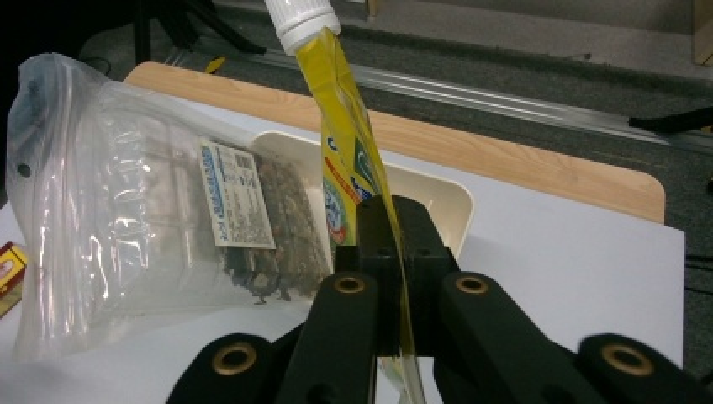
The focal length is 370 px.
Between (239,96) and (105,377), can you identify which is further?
(239,96)

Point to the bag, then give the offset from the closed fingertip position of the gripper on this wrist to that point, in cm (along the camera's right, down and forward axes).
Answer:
[153,202], offset (-14.3, -0.6, 13.0)

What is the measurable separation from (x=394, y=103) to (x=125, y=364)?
1113mm

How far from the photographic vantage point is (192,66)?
60.27 inches

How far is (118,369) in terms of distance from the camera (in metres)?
0.381

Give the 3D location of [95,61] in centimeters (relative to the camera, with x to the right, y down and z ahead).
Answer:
(-116.9, -62.8, 162.3)

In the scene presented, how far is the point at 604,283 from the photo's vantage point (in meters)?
0.361

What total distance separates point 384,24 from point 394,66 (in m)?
0.222

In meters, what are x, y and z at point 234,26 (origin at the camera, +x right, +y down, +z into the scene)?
(-0.529, -0.766, 1.586)

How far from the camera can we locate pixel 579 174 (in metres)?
0.438

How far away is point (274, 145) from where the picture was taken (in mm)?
396

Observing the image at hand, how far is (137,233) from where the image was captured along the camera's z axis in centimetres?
22.4

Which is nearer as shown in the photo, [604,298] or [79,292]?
[79,292]

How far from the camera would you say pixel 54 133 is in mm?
220

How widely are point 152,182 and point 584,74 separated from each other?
4.602ft

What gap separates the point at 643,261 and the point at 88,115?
1.635 feet

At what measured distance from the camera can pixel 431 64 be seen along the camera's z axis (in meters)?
1.342

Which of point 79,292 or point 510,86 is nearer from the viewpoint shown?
point 79,292

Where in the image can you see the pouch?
(348, 152)
